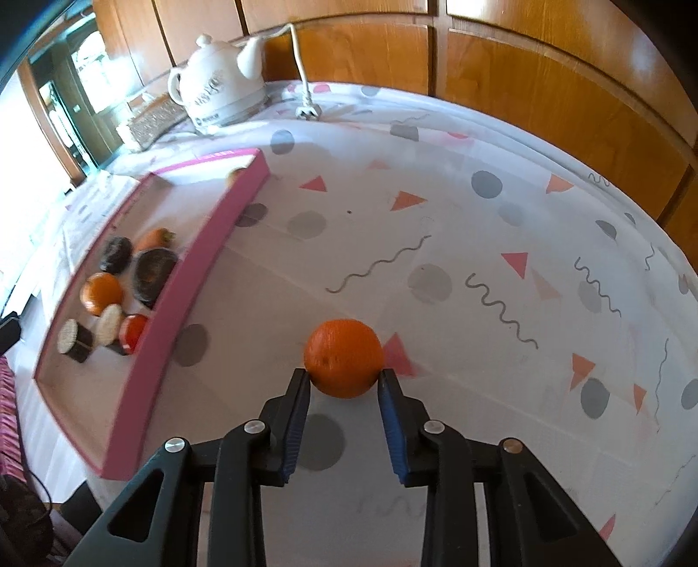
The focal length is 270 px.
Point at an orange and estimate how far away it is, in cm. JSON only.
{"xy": [343, 355], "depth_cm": 11.5}
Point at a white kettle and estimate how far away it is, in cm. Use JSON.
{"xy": [219, 101], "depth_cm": 31.1}
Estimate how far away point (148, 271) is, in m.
0.160
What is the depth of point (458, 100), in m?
0.264
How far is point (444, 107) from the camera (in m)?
0.268
